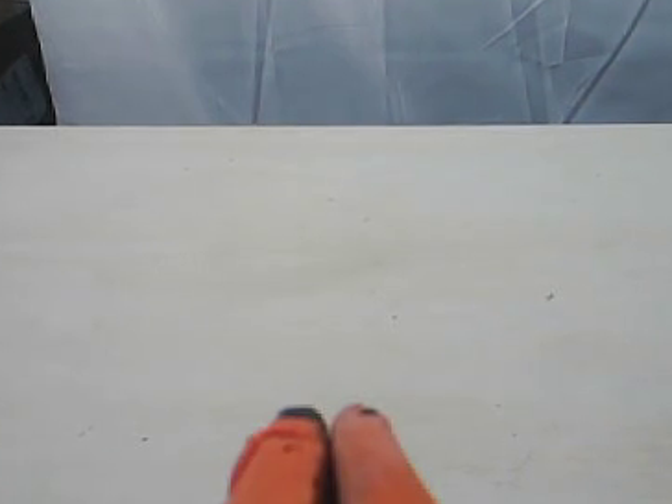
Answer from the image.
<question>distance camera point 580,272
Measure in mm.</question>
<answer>around 512 mm</answer>
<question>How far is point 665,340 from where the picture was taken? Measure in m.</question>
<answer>around 0.455 m</answer>
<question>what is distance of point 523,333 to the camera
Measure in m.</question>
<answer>around 0.464 m</answer>
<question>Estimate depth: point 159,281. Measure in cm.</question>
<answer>around 51.4 cm</answer>
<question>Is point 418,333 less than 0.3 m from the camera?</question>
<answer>no</answer>
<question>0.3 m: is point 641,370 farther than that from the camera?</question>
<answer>yes</answer>
